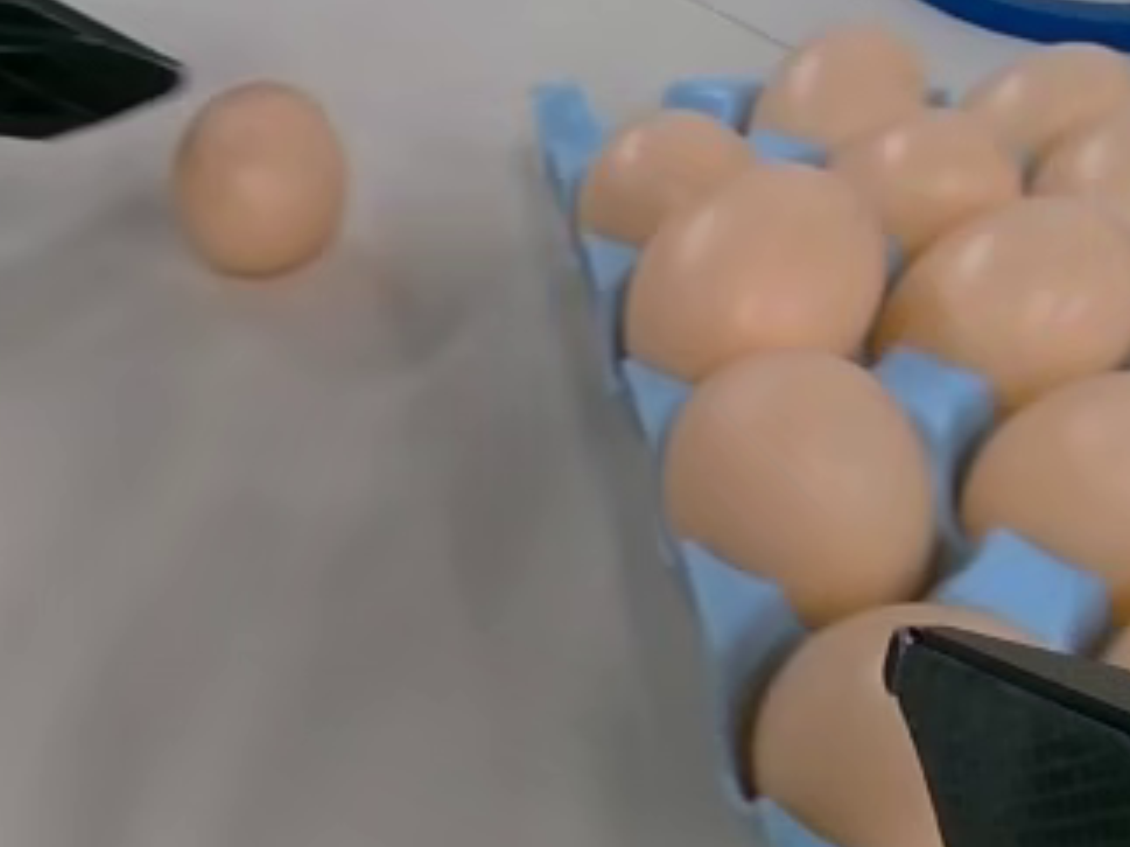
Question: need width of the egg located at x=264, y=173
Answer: Probably around 4.0cm.

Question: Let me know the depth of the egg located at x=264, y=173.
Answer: I'd say 30.5cm.

